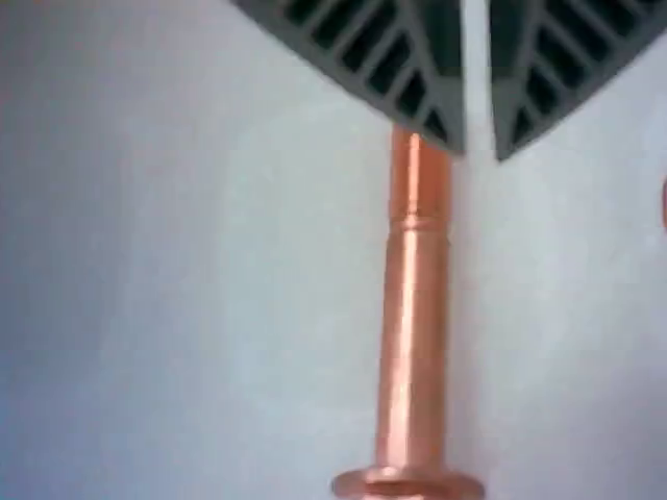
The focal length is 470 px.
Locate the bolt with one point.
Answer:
[416,345]

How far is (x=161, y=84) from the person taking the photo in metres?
0.158
